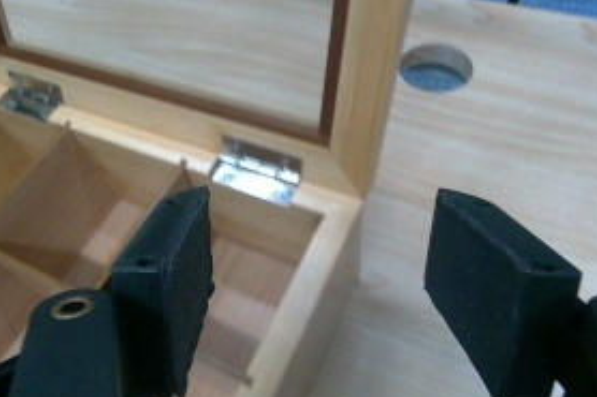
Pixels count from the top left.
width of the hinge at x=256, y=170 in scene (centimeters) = 2.1
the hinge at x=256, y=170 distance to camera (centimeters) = 19.8
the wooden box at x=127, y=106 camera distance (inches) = 8.5
